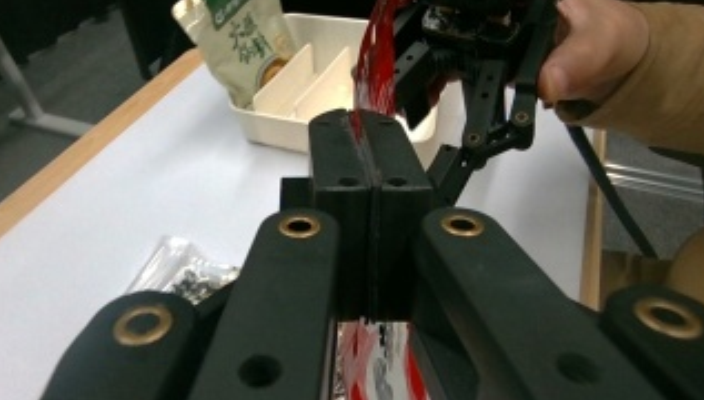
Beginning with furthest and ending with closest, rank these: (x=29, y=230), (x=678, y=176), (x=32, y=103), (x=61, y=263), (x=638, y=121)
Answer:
(x=32, y=103) > (x=678, y=176) > (x=29, y=230) > (x=61, y=263) > (x=638, y=121)

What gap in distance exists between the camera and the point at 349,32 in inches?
21.03

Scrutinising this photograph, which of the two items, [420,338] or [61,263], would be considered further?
[61,263]

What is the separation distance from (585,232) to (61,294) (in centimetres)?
44.6

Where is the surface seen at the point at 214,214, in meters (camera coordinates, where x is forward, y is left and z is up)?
(0.457, 0.133, -0.014)

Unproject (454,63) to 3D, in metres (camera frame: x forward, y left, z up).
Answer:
(0.251, -0.053, 0.071)

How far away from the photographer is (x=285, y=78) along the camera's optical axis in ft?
1.731

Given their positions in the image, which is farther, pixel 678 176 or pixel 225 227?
pixel 678 176

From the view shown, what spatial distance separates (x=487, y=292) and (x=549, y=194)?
16.30 inches

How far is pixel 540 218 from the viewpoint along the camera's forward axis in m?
0.427

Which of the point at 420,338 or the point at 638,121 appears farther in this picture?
the point at 638,121

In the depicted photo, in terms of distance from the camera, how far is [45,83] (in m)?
2.081

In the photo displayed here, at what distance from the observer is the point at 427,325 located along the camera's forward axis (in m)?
0.086

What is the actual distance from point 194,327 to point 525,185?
0.437 m

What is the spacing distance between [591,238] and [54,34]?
2.704 m

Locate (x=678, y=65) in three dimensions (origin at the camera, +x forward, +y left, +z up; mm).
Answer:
(280, -184, 76)

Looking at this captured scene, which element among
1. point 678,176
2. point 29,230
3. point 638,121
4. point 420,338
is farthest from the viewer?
point 678,176

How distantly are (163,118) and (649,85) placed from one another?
1.656 ft

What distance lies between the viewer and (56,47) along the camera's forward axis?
234.4 centimetres

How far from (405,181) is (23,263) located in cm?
46.4

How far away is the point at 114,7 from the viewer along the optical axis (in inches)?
102.17

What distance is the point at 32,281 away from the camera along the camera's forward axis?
0.412 meters

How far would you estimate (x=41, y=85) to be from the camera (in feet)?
6.758
